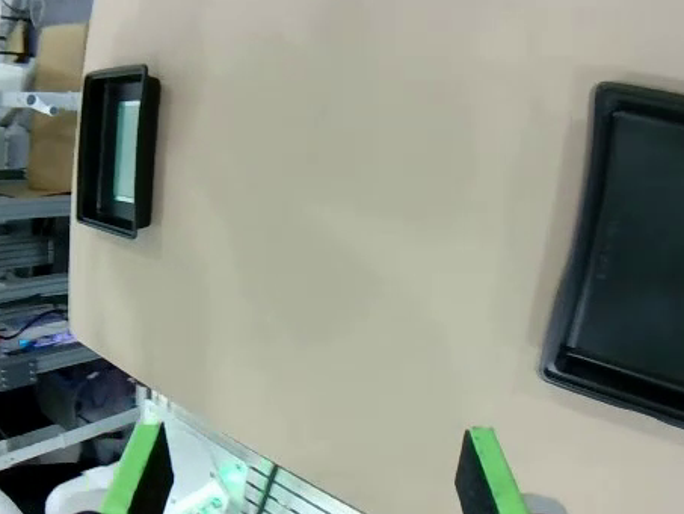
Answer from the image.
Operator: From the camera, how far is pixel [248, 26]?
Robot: Roughly 18.7in.
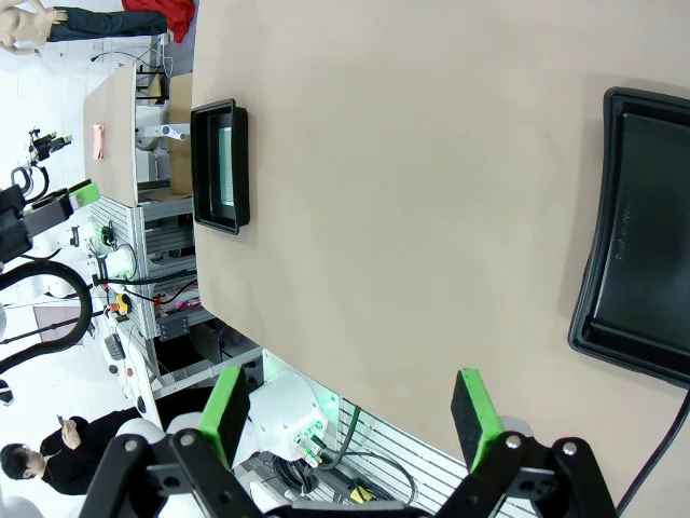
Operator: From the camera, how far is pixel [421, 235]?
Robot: Roughly 14.1in.
